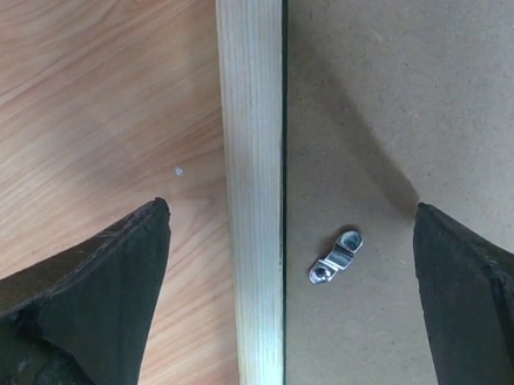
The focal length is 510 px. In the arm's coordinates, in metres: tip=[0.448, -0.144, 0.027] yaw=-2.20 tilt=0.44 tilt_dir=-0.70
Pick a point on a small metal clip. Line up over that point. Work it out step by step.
Small metal clip: pixel (349, 241)
Spot straight below the gripper: (289, 204)
Offset right in the picture ≈ 0.020 m
Offset up in the picture ≈ -0.017 m
Picture right, in the arm's axes = (cos(yaw), sin(yaw)) = (cos(-2.20), sin(-2.20)) = (-0.589, -0.808)
Picture up, in the arm's axes = (-sin(yaw), cos(yaw)) = (0.808, -0.589)
Move = offset right · picture right + offset up · picture up = 0.020 · (-0.589, -0.808) + (-0.017) · (0.808, -0.589) = (-0.026, -0.006) m
Target = tip + move = (0.448, -0.144) + (-0.026, -0.006) = (0.422, -0.150) m
Length of the move = √((-0.026)² + (-0.006)²) = 0.027 m
Lined up to begin with (within 0.02 m)? 0.027 ≥ 0.02, so no
